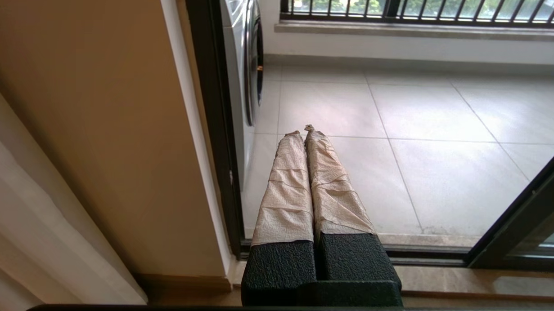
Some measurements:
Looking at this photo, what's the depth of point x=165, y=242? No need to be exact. Approximately 0.8 m.
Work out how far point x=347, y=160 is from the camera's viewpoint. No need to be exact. Its depth is about 1.4 m.
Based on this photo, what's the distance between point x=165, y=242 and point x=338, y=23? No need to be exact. approx 1.8 m
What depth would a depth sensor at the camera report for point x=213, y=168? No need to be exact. It's roughly 0.7 m from the lens.
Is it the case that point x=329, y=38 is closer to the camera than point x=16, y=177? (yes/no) no
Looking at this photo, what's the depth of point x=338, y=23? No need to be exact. It's 2.0 m away.
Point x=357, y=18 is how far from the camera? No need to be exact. About 2.0 m.
